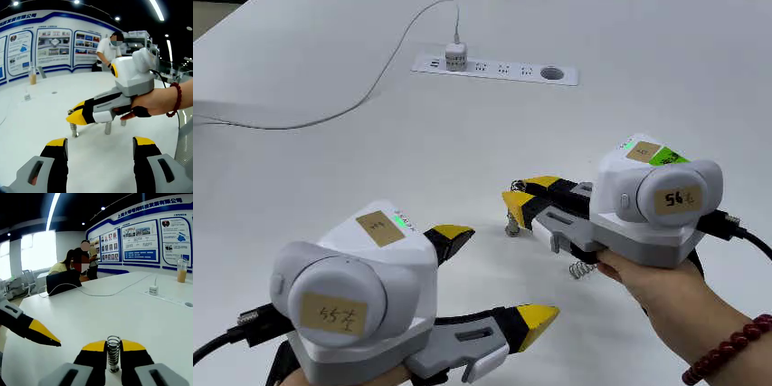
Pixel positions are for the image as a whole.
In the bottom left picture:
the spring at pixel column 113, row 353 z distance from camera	0.101m
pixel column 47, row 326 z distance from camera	0.261m
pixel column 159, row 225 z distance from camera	1.519m
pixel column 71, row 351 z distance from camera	0.173m
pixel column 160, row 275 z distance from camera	0.820m
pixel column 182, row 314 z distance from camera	0.215m
